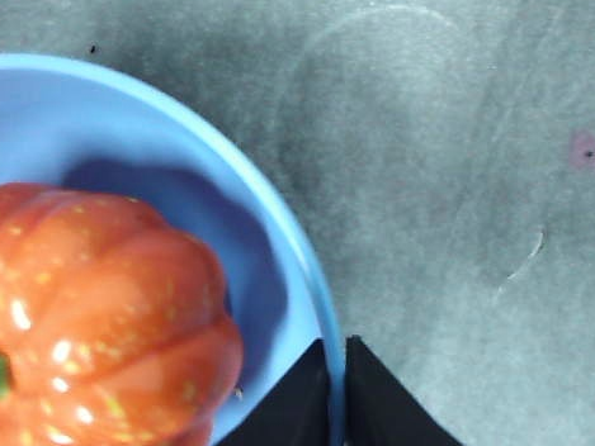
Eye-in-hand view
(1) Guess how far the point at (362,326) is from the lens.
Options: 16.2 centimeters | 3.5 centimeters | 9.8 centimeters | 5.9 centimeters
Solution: 16.2 centimeters
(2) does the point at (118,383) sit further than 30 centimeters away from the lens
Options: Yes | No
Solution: No
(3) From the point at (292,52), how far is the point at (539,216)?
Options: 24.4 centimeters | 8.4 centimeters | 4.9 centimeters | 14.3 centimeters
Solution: 8.4 centimeters
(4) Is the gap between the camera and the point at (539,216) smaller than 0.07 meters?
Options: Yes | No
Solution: No
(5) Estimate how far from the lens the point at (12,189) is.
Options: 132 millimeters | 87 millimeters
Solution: 132 millimeters
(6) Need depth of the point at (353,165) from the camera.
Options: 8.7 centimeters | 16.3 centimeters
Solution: 16.3 centimeters
